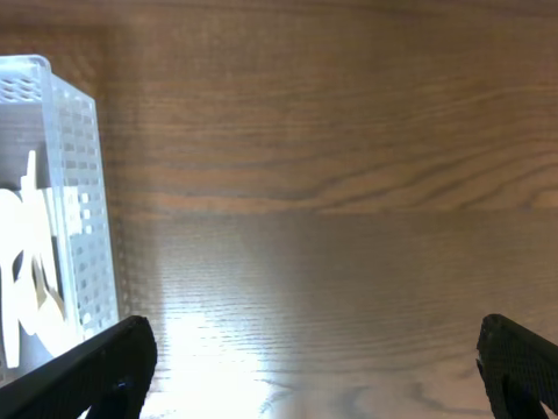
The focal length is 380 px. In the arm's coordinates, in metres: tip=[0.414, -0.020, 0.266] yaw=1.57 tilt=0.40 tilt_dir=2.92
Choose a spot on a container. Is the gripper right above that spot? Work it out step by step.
Container: pixel (14, 111)
Where the gripper would land: (284, 233)
Gap right in the image ~ -0.248 m
Gap up in the image ~ 0.114 m
Image right, in the arm's axes = (cos(yaw), sin(yaw)) = (cos(1.57), sin(1.57)) = (0.001, 1.000)
Image up, in the arm's axes = (-sin(yaw), cos(yaw)) = (-1.000, 0.001)
Move = gap right * image right + gap up * image up = -0.248 * (0.001, 1.000) + 0.114 * (-1.000, 0.001) = (-0.114, -0.248) m
Goal = tip + move = (0.414, -0.020) + (-0.114, -0.248) = (0.300, -0.268) m
Length of the move = sqrt((-0.114)**2 + (-0.248)**2) = 0.273 m
Lined up (within 0.02 m)? 0.273 >= 0.02, so no
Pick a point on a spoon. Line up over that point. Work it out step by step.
Spoon: pixel (1, 234)
Where the gripper would land: (284, 233)
Gap right in the image ~ -0.258 m
Gap up in the image ~ 0.002 m
Image right, in the arm's axes = (cos(yaw), sin(yaw)) = (cos(1.57), sin(1.57)) = (0.001, 1.000)
Image up, in the arm's axes = (-sin(yaw), cos(yaw)) = (-1.000, 0.001)
Move = gap right * image right + gap up * image up = -0.258 * (0.001, 1.000) + 0.002 * (-1.000, 0.001) = (-0.002, -0.258) m
Goal = tip + move = (0.414, -0.020) + (-0.002, -0.258) = (0.412, -0.278) m
Length of the move = sqrt((-0.002)**2 + (-0.258)**2) = 0.258 m
Lined up to begin with (within 0.02 m)? 0.258 >= 0.02, so no
